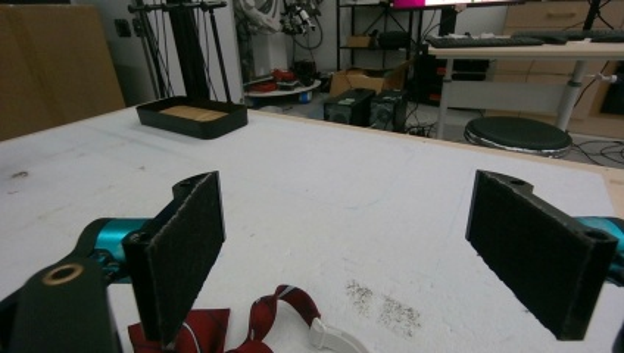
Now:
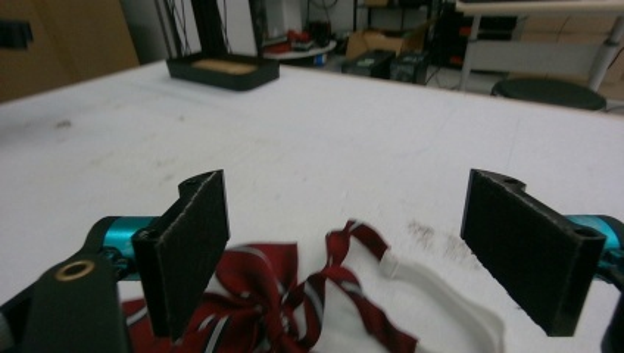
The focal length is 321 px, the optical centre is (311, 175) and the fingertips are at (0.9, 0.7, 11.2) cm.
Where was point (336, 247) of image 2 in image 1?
[260, 318]
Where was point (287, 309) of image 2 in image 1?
out of view
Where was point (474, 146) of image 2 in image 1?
[426, 196]
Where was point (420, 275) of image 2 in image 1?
[347, 346]
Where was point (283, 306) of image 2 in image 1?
out of view
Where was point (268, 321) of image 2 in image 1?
out of view
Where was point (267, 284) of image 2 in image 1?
out of view
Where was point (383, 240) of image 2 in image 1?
[314, 306]
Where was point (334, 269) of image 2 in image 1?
[253, 346]
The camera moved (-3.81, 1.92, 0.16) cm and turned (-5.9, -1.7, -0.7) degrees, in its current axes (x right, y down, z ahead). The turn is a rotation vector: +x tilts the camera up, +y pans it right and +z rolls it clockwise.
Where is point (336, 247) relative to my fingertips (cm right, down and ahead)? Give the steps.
In image 1: (260, 318)
Lens distortion: small
With the camera's turn undone = (260, 318) rotated by (5.9, 1.7, 0.7) degrees = (270, 279)
Disparity in x = 270 - 336 = -66 px
Pixels from centre = 270 - 311 = -41 px
Depth = (focal length * move right - pixels from centre * move ahead) / disparity = (321 * (-3.81) - (-41) * 0.16) / (-66) = (-1223.01 - (-6.56)) / (-66) = -1216.45 / (-66) = 18.4 cm
Right of the camera = (x - centre x) * depth / focal length = (336 - 311) * 18.4 / 321 = 1.4 cm
Down from the camera = (y - centre y) * depth / focal length = (247 - 175) * 18.4 / 321 = 4.1 cm
From the fingertips = (right, down, depth) - fingertips = (1.4, 4.1, 18.4) - (0.9, 0.7, 11.2) = (0.5, 3.4, 7.2) cm
Between the fingers? no
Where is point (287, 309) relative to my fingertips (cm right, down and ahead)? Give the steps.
In image 1: out of view, so can't triangulate
Depth by eye ~ 16.3 cm
Right of the camera = (x - centre x) * depth / focal length = (287 - 311) * 16.3 / 321 = -1.2 cm
Down from the camera = (y - centre y) * depth / focal length = (309 - 175) * 16.3 / 321 = 6.8 cm
From the fingertips = (right, down, depth) - fingertips = (-1.2, 6.8, 16.3) - (0.9, 0.7, 11.2) = (-2.1, 6.1, 5.1) cm
Between the fingers? no
